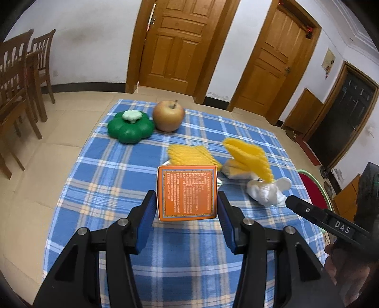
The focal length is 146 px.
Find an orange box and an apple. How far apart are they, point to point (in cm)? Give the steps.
Orange box: at (187, 193), depth ≈ 10.7 cm
Apple: at (169, 116), depth ≈ 27.6 cm
Difference in the image plane ≈ 11.2 cm
Depth difference = 27.6 − 10.7 = 16.9 cm
Distance = √(difference in the image plane² + depth difference²) = √(11.2² + 16.9²) = 20.3 cm
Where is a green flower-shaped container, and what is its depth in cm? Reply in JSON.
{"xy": [130, 126], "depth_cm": 25.3}
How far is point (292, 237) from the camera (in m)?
0.06
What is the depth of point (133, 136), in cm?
24.8
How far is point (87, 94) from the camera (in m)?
1.36
